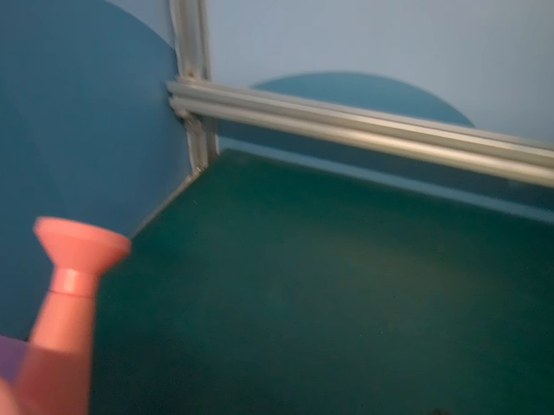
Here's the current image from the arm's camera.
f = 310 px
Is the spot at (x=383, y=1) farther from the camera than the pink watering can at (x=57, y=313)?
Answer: Yep
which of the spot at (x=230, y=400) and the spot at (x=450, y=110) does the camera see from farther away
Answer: The spot at (x=450, y=110)
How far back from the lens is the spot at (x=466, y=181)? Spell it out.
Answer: Three hundred seventy-five millimetres
